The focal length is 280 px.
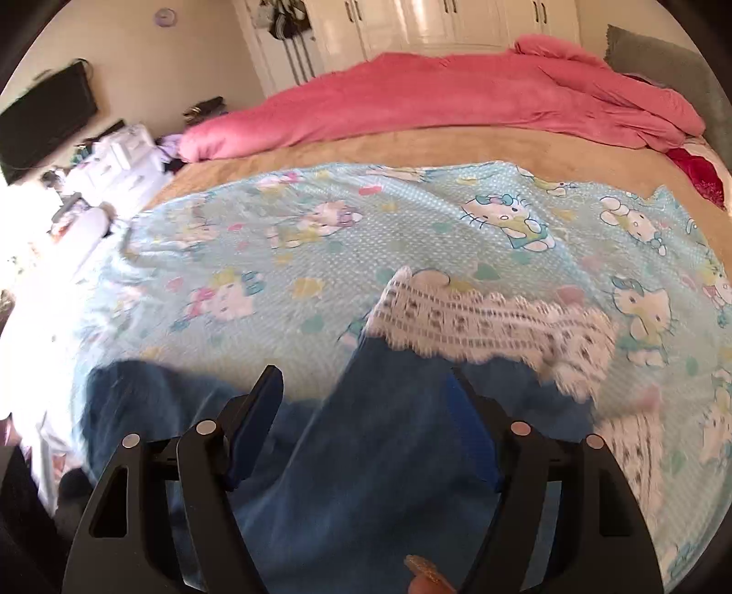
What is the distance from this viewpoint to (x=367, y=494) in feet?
0.435

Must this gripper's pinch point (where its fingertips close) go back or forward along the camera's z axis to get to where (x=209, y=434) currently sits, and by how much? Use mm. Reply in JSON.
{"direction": "back", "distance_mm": 64}

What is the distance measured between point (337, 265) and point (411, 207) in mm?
121

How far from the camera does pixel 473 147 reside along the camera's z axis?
0.433 m

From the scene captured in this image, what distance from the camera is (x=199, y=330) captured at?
273 millimetres

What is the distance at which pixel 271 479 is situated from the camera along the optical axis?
0.150m

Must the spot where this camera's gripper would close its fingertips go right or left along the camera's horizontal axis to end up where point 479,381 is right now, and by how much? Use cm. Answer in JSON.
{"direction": "right", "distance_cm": 7.1}

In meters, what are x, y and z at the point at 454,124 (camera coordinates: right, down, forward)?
(0.206, -0.397, 0.519)

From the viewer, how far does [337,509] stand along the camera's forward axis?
5.11 inches

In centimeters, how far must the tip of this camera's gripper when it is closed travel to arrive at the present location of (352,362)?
5.9

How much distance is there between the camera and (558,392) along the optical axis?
142 millimetres

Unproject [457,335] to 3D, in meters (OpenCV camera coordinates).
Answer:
(0.074, 0.027, 0.209)

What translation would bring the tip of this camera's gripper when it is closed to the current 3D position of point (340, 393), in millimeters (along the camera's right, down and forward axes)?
(-16, 23, 42)

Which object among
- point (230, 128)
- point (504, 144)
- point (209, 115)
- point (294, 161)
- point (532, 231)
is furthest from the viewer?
point (209, 115)

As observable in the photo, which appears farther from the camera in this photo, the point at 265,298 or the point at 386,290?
the point at 265,298

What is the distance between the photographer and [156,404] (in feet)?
0.649

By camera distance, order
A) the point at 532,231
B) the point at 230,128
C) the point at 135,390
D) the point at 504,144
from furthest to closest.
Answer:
1. the point at 230,128
2. the point at 504,144
3. the point at 532,231
4. the point at 135,390

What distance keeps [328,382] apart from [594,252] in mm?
299

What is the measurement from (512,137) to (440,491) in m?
0.621

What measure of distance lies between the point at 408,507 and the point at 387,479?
0.072 feet

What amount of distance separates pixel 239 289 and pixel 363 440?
0.226m

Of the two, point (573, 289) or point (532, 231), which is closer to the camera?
point (573, 289)

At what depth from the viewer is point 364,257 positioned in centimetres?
28.8

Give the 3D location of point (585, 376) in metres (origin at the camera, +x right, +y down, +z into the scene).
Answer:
(0.168, 0.057, 0.157)

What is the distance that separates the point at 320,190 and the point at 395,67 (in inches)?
27.55

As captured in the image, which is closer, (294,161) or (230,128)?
(294,161)

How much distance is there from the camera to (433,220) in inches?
11.87
